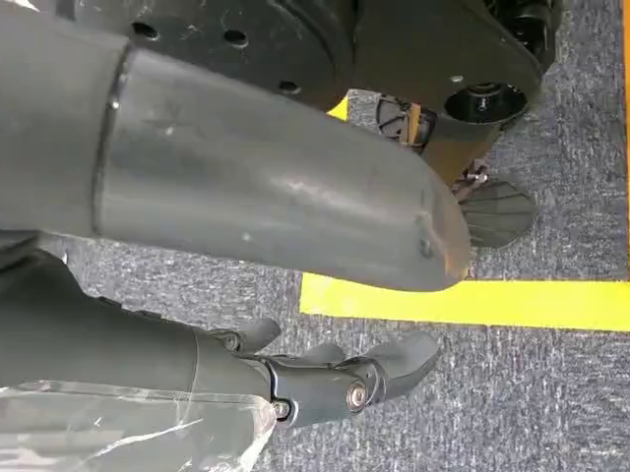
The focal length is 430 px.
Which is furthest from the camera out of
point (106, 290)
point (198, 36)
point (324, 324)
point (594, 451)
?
point (106, 290)

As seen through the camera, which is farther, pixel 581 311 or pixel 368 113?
pixel 368 113

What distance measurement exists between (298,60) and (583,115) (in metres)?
0.571

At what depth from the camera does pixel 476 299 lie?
585 millimetres

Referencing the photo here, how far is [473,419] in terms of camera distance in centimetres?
55.0

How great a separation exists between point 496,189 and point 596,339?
232 mm

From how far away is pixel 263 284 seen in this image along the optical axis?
75.1 cm

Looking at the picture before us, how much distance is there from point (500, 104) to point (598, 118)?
409 millimetres

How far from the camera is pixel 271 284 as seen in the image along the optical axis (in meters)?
0.744

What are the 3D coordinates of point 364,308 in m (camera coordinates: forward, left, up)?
(0.655, -0.077, -0.112)

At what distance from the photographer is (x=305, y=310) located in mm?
700

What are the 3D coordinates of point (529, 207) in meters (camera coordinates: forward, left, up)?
(0.578, -0.296, 0.039)

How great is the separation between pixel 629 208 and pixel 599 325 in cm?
15.4

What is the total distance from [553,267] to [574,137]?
18.6 cm

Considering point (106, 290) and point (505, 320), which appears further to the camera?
point (106, 290)

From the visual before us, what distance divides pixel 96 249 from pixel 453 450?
2.736 ft

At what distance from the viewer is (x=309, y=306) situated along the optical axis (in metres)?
0.699

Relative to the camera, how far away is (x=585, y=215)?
547 millimetres

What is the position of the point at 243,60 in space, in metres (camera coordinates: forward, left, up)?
(0.164, 0.027, 0.067)

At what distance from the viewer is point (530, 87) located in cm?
23.8

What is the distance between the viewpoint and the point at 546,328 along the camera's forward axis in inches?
21.13

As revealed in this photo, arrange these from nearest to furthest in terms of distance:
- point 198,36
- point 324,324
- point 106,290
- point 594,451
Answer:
point 198,36 → point 594,451 → point 324,324 → point 106,290

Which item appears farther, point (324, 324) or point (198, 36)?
point (324, 324)
